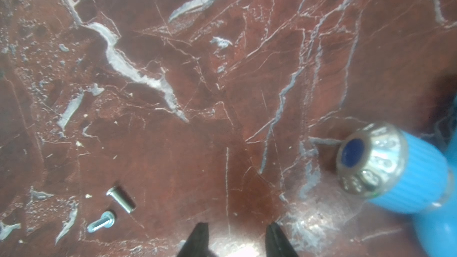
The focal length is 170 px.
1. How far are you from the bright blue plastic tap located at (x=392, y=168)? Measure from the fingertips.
I estimate 8.0 centimeters.
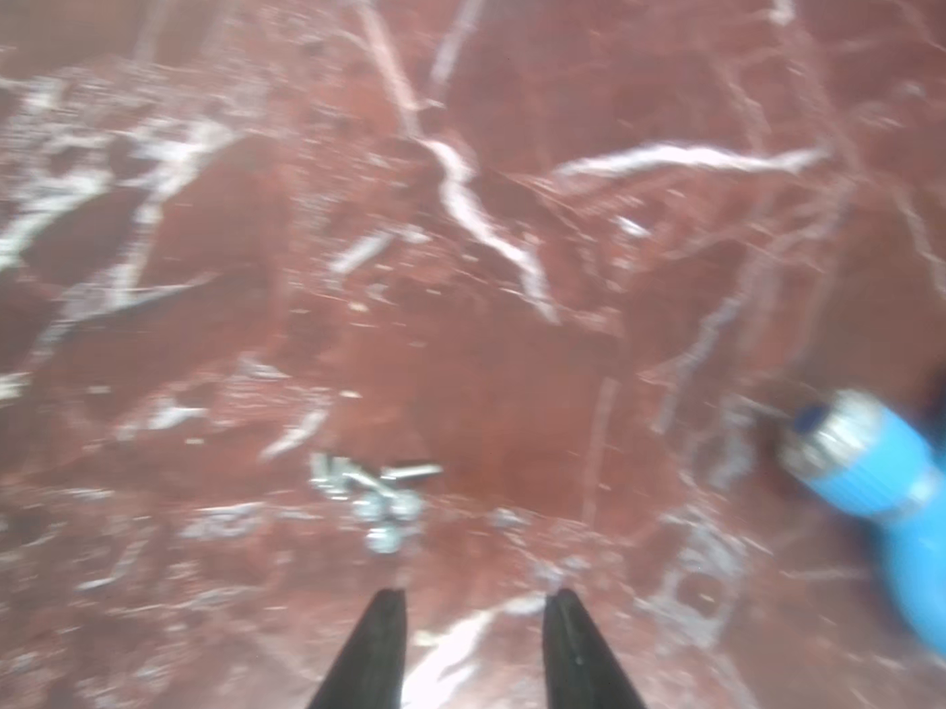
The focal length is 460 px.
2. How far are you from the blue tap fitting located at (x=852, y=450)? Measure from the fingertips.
I estimate 14.7 centimeters.
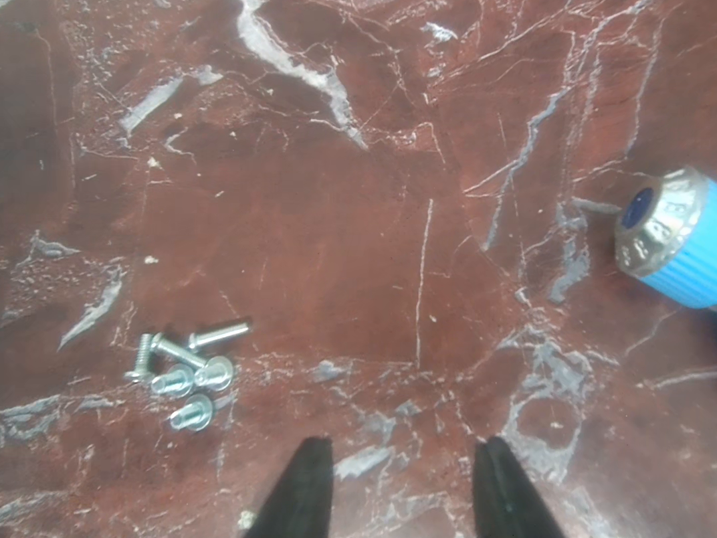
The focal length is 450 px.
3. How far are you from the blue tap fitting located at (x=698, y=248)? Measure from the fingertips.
I estimate 10.5 centimeters.
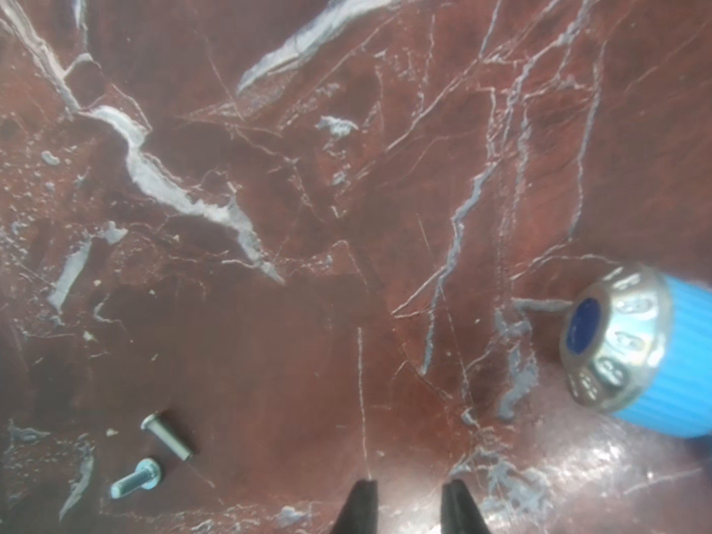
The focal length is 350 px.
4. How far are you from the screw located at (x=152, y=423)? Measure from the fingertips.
I estimate 11.2 centimeters.
